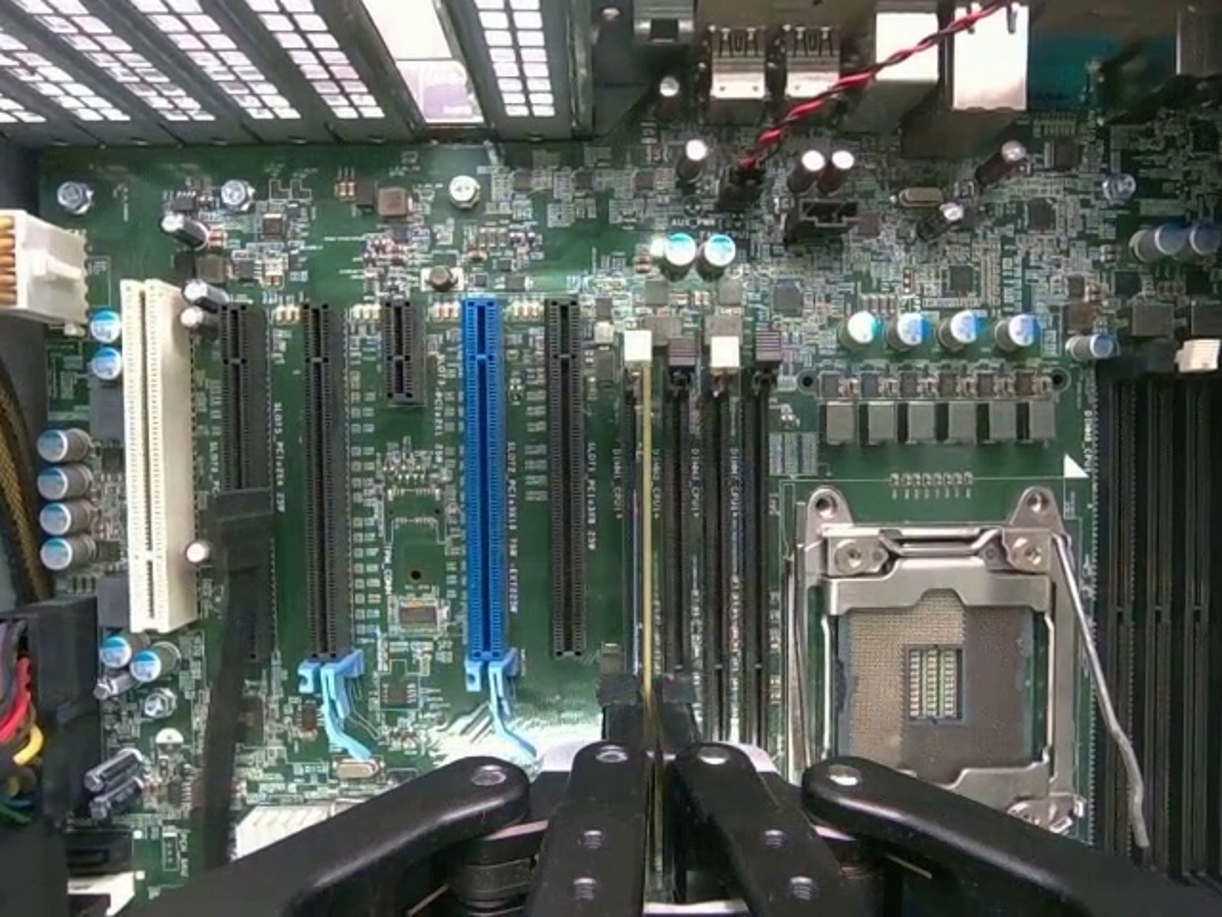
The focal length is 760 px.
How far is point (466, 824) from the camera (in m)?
0.09
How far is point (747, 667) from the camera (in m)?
0.20
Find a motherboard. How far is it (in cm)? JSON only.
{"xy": [400, 228], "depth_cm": 19.5}
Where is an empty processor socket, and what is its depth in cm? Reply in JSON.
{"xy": [934, 661], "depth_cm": 19.7}
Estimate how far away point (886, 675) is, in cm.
19.6
